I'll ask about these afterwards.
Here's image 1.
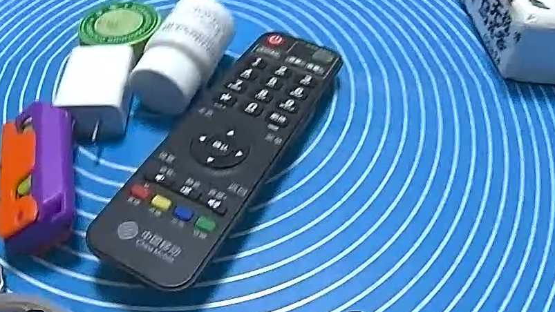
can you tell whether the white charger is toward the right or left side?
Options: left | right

left

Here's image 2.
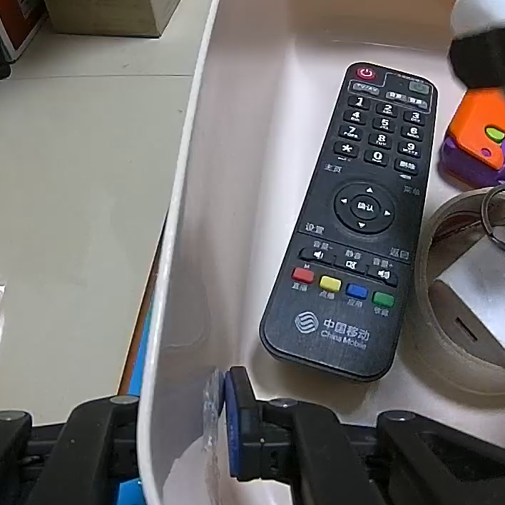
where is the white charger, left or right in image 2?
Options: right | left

right

